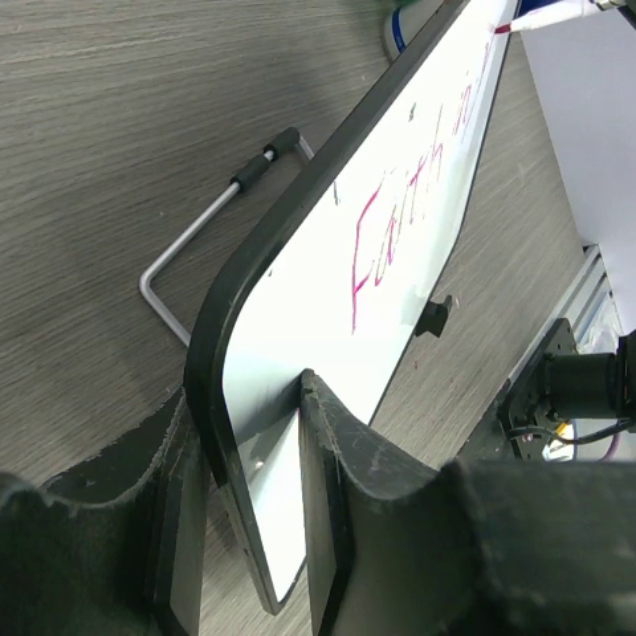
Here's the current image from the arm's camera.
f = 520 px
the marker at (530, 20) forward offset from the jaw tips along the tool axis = 6.9 in
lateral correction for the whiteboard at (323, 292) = 0.7 in right
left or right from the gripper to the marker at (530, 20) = right
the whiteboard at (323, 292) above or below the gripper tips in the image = above
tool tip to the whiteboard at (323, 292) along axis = 0.4 in
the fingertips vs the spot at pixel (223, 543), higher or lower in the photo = higher
